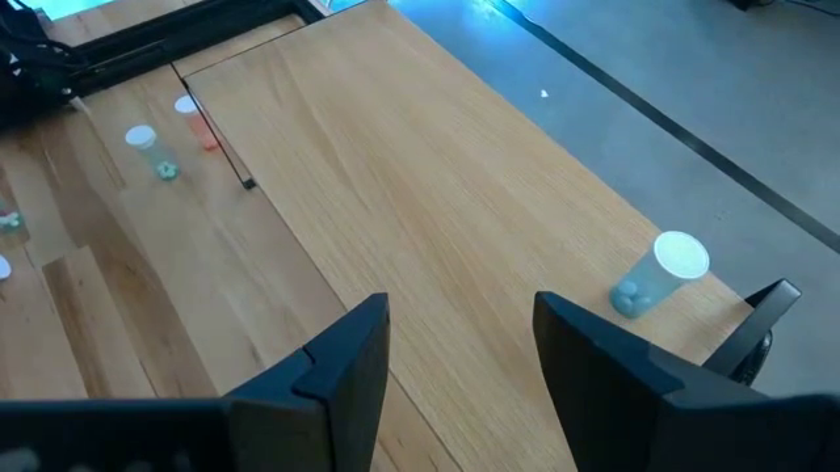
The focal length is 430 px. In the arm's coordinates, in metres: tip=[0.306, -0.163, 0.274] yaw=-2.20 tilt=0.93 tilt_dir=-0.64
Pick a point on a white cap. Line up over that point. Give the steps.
White cap: pixel (680, 253)
Where the gripper would land: (447, 410)
Gap right in the picture ~ 0.112 m
Gap up in the picture ~ 0.060 m
Picture right, in the arm's axes = (cos(yaw), sin(yaw)) = (cos(-2.20), sin(-2.20)) = (-0.589, -0.808)
Picture up, in the arm's axes = (-sin(yaw), cos(yaw)) = (0.808, -0.589)
Move = gap right * picture right + gap up * picture up = 0.112 * (-0.589, -0.808) + 0.060 * (0.808, -0.589) = (-0.017, -0.126) m
Target = tip + move = (0.306, -0.163) + (-0.017, -0.126) = (0.289, -0.289) m
Length of the move = sqrt((-0.017)**2 + (-0.126)**2) = 0.127 m
Lined up already (within 0.02 m)? 0.127 >= 0.02, so no
